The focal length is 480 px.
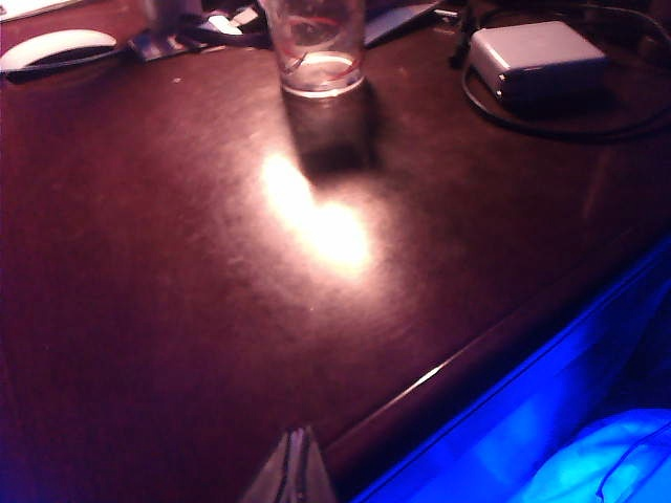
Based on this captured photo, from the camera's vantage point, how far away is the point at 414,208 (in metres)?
0.27

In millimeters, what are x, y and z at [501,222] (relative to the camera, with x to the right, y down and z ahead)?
(87, -15, 258)

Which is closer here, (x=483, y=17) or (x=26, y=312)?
(x=26, y=312)

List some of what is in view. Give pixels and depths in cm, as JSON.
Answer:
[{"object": "grey power adapter", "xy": [538, 58], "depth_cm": 34.8}]

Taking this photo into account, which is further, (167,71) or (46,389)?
(167,71)

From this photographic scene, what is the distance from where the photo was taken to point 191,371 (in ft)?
0.65

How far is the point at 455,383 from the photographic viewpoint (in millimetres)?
187

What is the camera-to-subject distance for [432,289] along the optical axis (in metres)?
0.22

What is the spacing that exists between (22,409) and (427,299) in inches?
6.82

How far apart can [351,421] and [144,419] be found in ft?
0.26

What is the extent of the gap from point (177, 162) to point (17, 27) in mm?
449

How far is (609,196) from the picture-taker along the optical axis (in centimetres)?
27.0

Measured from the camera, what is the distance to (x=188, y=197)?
0.29 m

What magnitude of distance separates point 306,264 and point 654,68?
346 millimetres

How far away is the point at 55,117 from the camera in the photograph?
15.44 inches

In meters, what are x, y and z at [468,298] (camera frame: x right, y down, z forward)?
(0.058, 0.022, 0.219)

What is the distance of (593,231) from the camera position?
0.819 ft

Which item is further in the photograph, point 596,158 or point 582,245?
point 596,158
